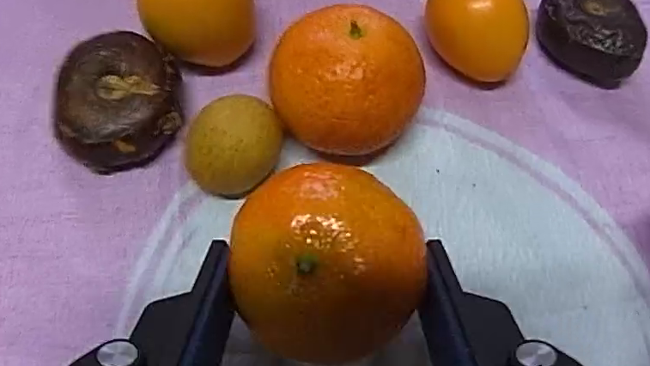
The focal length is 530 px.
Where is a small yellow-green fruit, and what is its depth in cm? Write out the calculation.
Position in the image: (234, 145)
Opposite edges: (194, 183), (272, 105)
Span in the image = √((272 - 194)² + (183 - 105)²) = 110 px
Real span ≈ 3.0 cm
Distance from the camera = focal length × real span / span in the image = 530 × 3.0 / 110 = 14.5 cm
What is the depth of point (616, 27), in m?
0.17
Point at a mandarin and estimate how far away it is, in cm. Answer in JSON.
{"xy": [329, 261], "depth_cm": 9.8}
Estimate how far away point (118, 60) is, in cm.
14.6
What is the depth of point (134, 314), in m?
0.13
